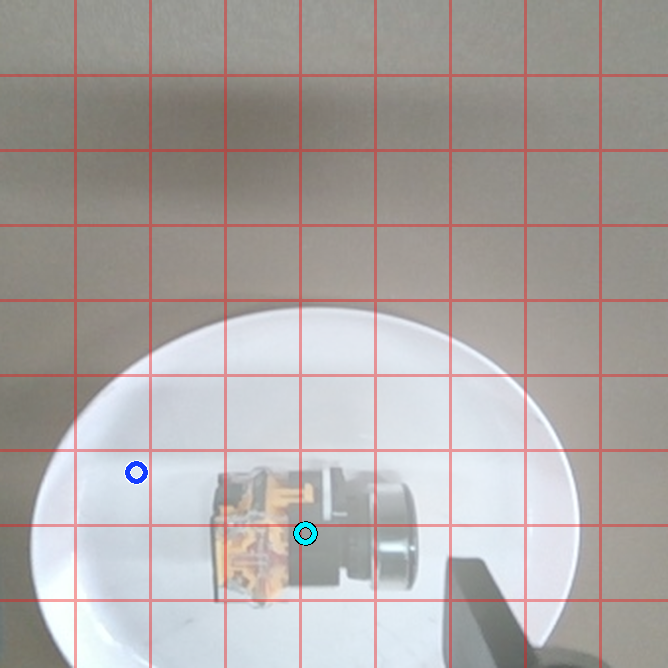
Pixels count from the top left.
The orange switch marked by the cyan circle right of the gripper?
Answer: Yep
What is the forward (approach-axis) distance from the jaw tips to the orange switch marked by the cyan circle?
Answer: 0.071 m
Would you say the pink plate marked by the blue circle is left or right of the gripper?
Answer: Left
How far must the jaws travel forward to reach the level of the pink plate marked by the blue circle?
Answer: 0.095 m
